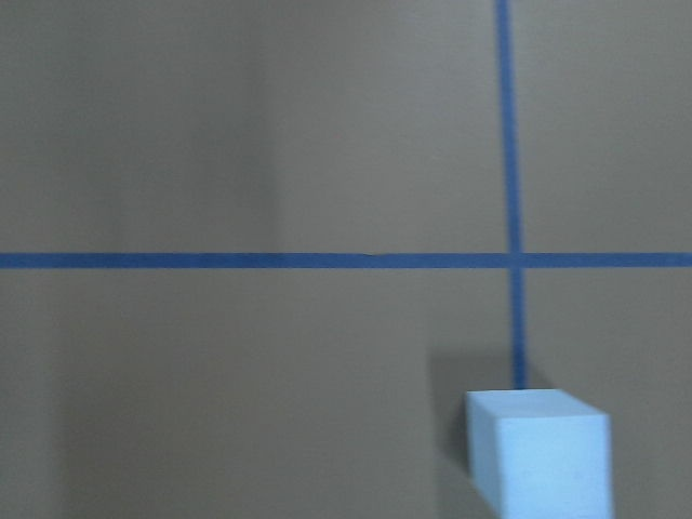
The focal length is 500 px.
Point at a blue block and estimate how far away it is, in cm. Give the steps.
Location: (539, 442)
Edge pixels: (469, 456), (609, 453)
Apparent span = √((609 - 469)² + (456 - 453)²) = 140 px
True span ≈ 8.0 cm
Distance = focal length · true span / apparent span = 500 · 8.0 / 140 = 28.6 cm
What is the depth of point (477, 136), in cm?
33.1
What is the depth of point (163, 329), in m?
0.323
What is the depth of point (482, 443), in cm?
29.2
